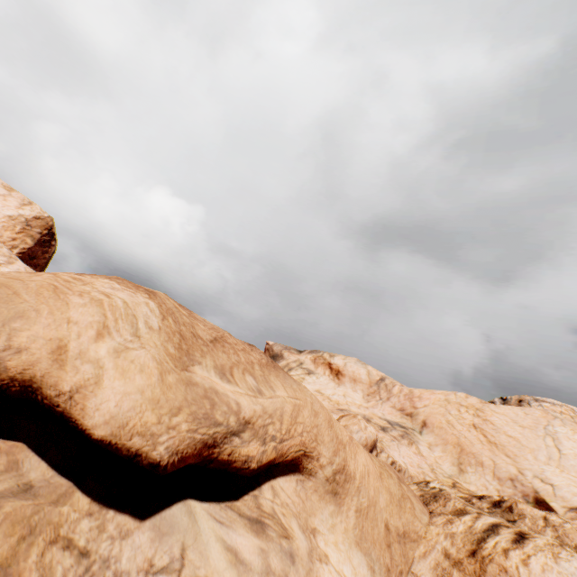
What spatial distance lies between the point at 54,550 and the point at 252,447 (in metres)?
3.05

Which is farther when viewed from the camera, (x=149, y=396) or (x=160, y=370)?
(x=160, y=370)

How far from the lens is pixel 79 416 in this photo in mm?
4254

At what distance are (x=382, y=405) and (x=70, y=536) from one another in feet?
88.6

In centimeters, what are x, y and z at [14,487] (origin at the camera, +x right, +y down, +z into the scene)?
(-384, 279, 405)

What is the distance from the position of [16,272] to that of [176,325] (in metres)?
2.96

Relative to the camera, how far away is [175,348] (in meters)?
6.06

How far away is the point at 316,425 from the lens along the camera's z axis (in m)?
7.66

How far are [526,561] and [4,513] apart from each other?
10.8 metres

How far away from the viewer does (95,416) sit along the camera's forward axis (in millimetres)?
4332

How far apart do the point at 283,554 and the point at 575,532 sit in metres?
10.3

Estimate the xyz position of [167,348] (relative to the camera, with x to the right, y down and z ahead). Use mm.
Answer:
(-2464, 1218, 5863)

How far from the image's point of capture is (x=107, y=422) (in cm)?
436

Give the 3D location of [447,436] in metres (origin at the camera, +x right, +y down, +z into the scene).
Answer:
(11.60, 10.81, 21.03)

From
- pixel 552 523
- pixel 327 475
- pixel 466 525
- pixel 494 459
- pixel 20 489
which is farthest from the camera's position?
pixel 494 459

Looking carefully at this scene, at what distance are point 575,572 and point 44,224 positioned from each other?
7932cm

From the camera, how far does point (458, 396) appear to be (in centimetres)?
2544

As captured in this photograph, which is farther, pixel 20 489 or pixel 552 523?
pixel 552 523

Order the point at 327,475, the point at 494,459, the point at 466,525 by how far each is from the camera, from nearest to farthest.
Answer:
the point at 327,475
the point at 466,525
the point at 494,459

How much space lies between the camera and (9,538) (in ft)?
11.5

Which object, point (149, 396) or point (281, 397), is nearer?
point (149, 396)

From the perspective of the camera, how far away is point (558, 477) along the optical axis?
15883mm

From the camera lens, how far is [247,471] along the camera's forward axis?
562 cm
